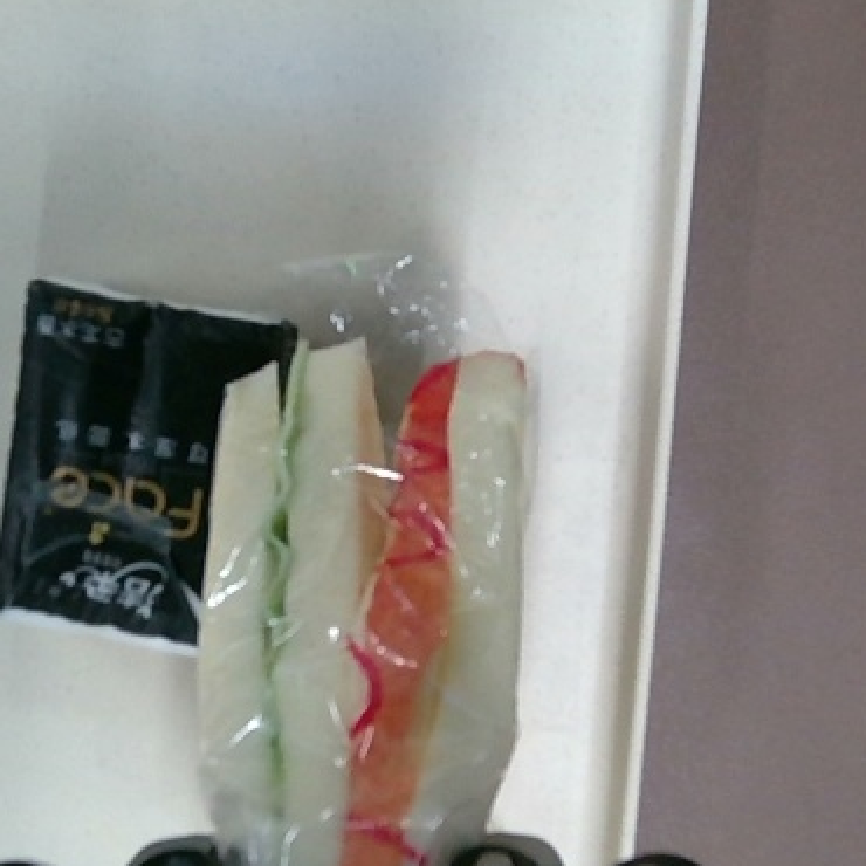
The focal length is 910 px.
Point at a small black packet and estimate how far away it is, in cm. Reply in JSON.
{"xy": [108, 530], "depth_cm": 18.6}
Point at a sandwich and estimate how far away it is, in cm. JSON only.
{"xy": [361, 642], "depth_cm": 13.0}
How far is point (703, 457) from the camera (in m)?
0.217
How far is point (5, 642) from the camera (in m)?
0.219
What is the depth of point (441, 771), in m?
0.122
